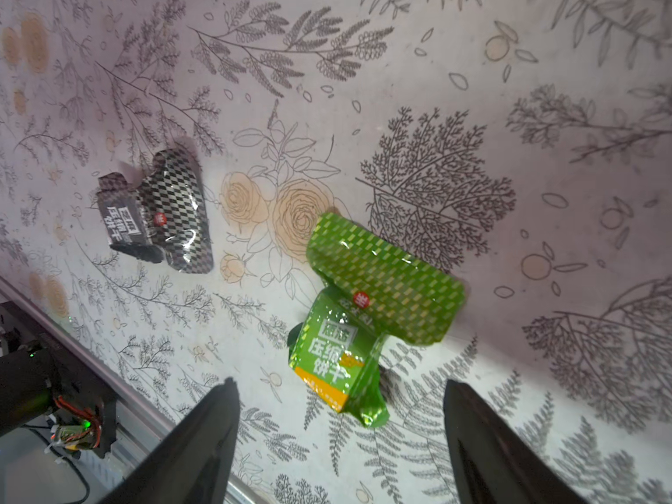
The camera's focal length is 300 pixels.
(1) which way to nudge the arm for the green cookie located at (377, 305), left or right
Solution: right
(2) Up or down, and how much, to bring the fingers in line with the green cookie located at (377, 305) in the wrist camera picture? Give it in mm. Count down as positive.
Solution: -8
(3) Please estimate how far the green cookie located at (377, 305) lies ahead of the gripper tips along its pointing axis. Give it in mm.
Solution: 36
